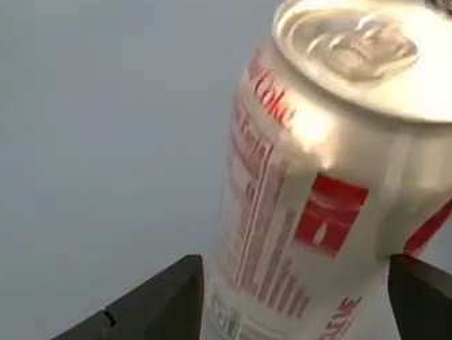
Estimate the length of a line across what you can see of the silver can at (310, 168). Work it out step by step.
True size ≈ 5.9 cm
Opposite edges: (230, 130), (437, 228)
Size in the image = √((437 − 230)² + (228 − 130)²) = 229 px
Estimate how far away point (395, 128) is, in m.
0.098
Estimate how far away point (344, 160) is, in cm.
10.1
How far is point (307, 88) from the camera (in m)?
0.102
